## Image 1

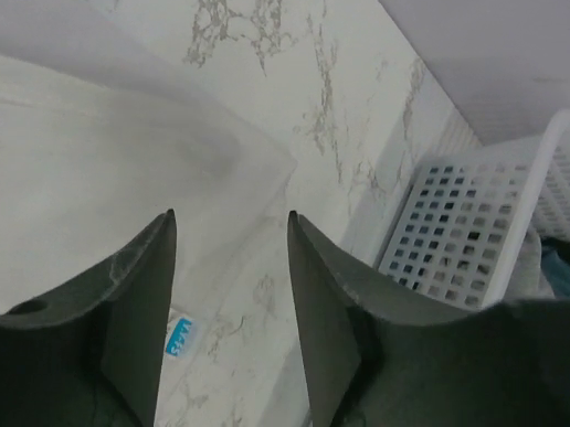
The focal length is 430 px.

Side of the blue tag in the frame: left.
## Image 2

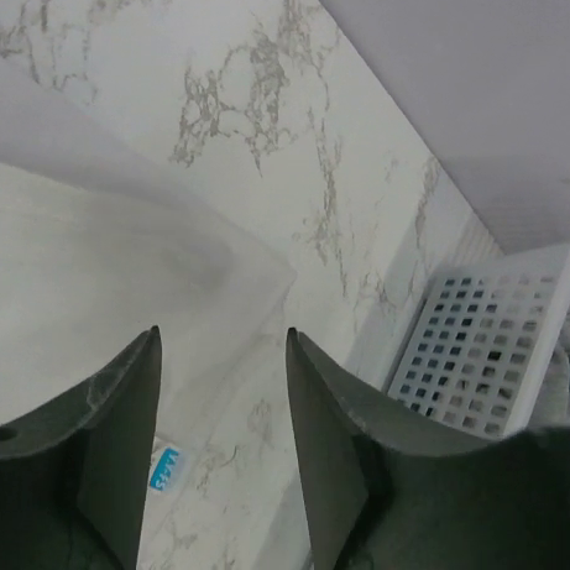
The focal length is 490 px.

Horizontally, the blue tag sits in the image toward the left.
